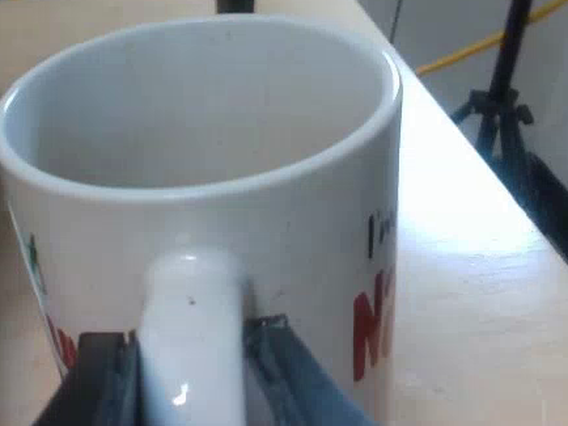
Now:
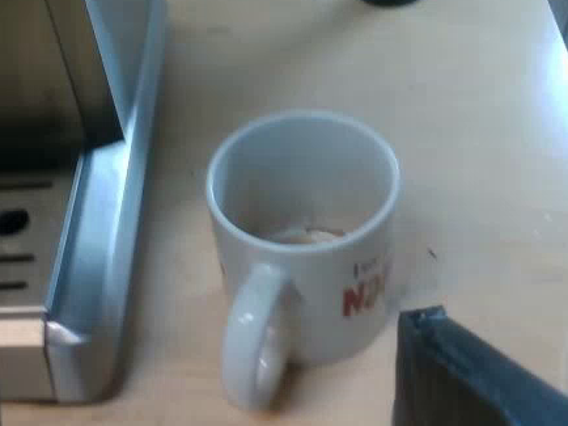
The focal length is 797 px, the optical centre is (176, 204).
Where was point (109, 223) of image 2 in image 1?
out of view
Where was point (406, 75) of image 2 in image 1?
hidden
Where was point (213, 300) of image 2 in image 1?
hidden
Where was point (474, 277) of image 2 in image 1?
[408, 342]
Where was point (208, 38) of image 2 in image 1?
hidden
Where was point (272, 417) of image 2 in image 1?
out of view
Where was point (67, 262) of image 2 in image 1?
out of view
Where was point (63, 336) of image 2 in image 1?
out of view
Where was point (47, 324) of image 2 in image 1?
out of view
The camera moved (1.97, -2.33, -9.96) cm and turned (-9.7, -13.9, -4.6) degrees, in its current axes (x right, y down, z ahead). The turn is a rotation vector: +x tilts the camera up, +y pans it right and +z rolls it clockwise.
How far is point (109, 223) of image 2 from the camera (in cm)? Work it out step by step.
Same point in image 1: out of view, so can't triangulate
Estimated depth: about 39.0 cm
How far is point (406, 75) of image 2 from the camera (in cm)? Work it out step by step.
Same point in image 1: hidden, so can't triangulate
Estimated depth: about 50.4 cm
